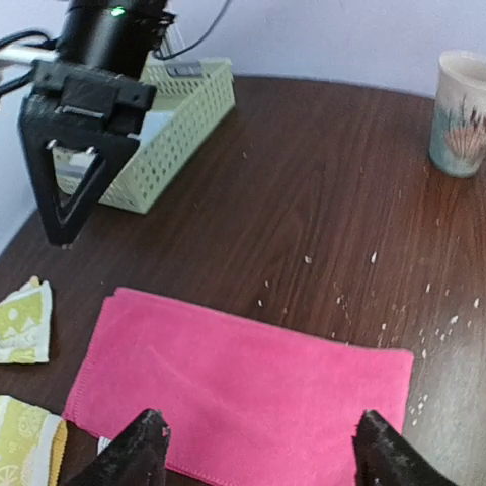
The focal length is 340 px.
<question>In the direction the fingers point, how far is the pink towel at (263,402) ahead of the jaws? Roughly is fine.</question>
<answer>0.13 metres.</answer>
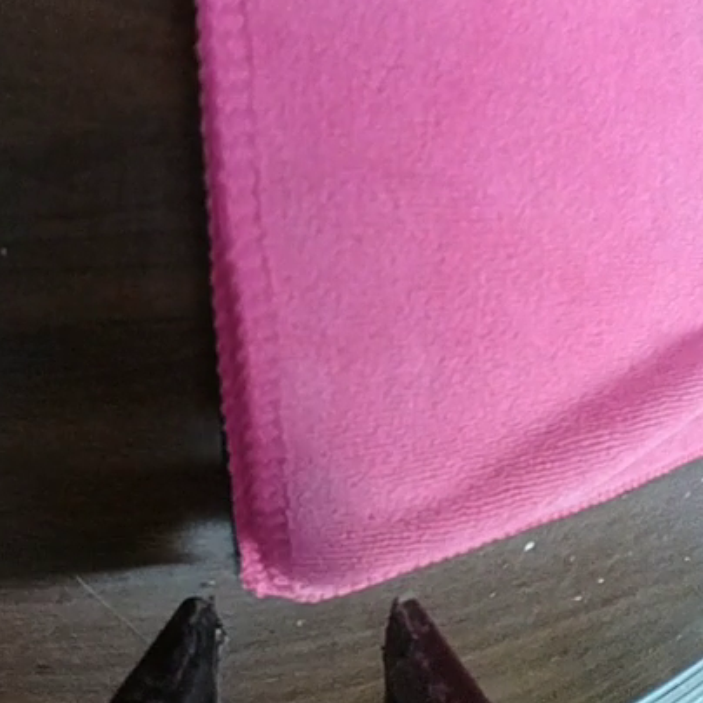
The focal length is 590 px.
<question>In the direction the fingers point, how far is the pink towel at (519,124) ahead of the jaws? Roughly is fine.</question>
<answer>0.04 metres.</answer>
